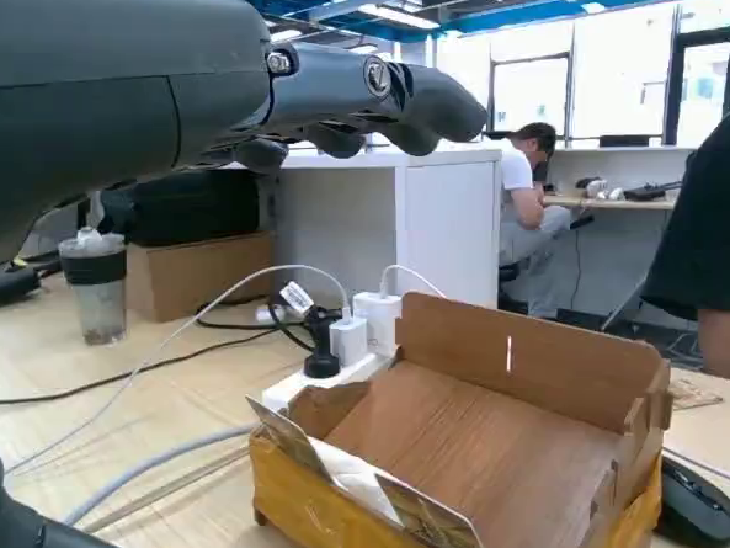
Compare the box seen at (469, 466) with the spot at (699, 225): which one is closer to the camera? The box seen at (469, 466)
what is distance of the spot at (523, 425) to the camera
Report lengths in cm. 35.0 cm
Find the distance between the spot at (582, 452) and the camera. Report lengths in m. 0.324 m
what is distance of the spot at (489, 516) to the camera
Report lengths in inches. 11.7 in
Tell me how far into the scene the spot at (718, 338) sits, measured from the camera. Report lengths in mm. 668 mm
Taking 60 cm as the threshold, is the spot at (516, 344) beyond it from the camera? No
